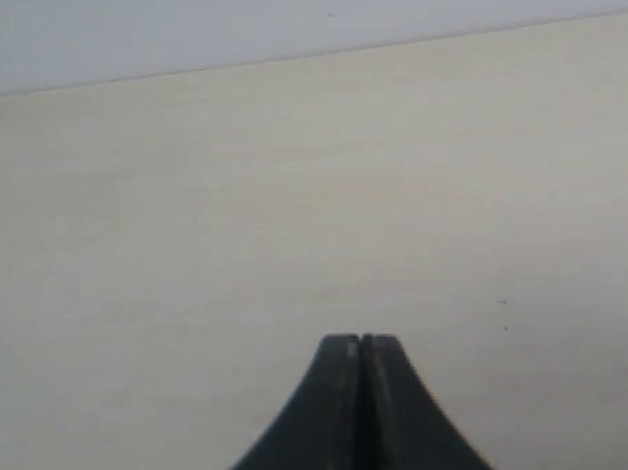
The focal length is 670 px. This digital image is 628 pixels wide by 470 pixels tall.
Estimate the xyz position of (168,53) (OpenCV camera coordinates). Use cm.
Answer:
(-11.5, -14.4, 53.7)

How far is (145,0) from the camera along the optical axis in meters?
0.495

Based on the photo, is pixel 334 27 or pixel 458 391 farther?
pixel 334 27

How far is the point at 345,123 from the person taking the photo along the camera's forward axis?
1.590ft

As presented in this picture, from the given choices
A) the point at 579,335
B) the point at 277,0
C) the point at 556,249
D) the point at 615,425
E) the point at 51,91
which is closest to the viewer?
the point at 615,425

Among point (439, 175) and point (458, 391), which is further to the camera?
point (439, 175)

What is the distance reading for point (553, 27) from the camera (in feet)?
1.627

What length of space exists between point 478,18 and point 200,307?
300 mm

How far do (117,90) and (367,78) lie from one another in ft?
0.670

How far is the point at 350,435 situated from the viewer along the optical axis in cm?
8.7

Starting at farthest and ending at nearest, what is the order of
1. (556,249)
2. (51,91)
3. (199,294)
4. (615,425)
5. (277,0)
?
1. (51,91)
2. (277,0)
3. (199,294)
4. (556,249)
5. (615,425)

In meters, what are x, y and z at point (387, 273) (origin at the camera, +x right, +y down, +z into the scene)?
(0.045, 0.023, 0.408)

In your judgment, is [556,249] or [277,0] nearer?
[556,249]

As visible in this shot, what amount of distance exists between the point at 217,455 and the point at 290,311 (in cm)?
8.9

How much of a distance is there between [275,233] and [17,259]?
0.587ft

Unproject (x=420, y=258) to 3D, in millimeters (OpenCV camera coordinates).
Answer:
(65, 14, 409)

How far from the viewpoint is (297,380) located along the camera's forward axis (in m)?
0.383

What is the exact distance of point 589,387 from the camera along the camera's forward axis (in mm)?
346

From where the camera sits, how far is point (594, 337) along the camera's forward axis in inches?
14.18

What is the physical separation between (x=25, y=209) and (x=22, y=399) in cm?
14.8

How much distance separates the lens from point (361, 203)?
0.442 meters

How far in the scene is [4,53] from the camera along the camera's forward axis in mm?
540

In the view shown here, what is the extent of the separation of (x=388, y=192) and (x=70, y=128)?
26.4 centimetres
